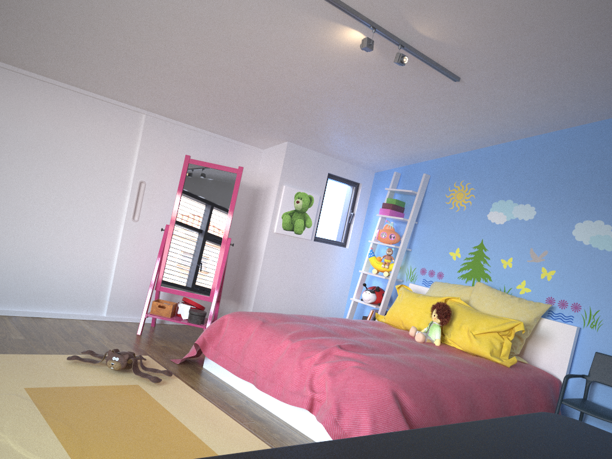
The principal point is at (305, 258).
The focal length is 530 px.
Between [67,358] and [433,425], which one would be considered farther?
[67,358]

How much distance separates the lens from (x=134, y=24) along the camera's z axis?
3.04m

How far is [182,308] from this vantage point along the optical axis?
431 centimetres

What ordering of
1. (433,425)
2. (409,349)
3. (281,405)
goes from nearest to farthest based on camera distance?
(433,425) < (281,405) < (409,349)

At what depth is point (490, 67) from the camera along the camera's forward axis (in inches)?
129

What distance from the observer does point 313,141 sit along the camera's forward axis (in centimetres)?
479

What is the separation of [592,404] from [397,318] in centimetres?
147

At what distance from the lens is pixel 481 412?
3025 millimetres

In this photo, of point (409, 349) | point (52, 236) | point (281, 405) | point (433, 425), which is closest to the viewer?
point (433, 425)

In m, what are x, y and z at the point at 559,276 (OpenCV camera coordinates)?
(1.94, 0.14, 4.05)

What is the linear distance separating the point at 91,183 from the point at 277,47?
75.4 inches

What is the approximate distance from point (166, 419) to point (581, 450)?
2.07m

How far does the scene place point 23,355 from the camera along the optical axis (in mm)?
3110

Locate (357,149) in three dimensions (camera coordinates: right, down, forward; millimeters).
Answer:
(481, -1014, 4929)

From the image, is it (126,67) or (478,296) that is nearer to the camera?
(126,67)

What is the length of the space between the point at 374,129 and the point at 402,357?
83.4 inches

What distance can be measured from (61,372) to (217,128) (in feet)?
8.17

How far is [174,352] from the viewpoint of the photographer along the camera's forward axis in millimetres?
3873

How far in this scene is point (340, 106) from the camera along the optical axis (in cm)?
400

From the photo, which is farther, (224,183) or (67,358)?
(224,183)

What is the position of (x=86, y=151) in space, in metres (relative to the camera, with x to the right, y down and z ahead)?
(-1.70, -0.83, 4.09)

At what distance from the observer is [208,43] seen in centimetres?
321

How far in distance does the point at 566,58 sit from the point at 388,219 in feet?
7.98
